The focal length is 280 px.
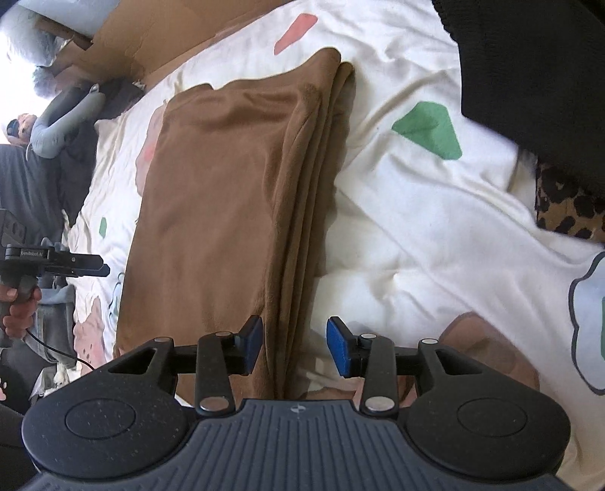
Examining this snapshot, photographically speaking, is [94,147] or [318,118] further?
[94,147]

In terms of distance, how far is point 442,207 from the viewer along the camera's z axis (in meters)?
0.16

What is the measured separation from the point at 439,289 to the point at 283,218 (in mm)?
106

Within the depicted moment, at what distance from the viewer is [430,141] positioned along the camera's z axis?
0.588 ft

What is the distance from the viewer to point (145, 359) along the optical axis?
0.07 meters

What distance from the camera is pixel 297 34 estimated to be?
0.28 meters

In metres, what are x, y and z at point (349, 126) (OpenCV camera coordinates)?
(0.042, -0.107, 0.215)

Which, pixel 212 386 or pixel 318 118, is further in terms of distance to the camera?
pixel 318 118

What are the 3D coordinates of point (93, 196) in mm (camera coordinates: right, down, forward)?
(-499, -138, 534)

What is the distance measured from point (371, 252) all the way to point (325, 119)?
110mm

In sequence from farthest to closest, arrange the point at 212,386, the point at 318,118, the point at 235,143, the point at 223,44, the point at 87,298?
the point at 87,298, the point at 223,44, the point at 235,143, the point at 318,118, the point at 212,386

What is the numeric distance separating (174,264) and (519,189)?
29.0 centimetres

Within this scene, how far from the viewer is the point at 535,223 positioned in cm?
12.5

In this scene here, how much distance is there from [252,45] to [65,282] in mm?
733

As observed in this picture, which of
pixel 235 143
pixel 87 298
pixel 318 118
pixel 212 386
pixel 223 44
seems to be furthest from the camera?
pixel 87 298

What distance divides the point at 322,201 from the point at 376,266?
0.06 meters

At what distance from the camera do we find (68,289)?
0.51m

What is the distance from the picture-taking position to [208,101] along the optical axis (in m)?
0.27

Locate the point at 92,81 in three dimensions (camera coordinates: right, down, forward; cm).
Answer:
(-67.0, -56.0, 58.5)

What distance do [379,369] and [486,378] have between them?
0.108ft

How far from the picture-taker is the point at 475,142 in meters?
0.16

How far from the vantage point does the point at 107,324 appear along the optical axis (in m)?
0.39
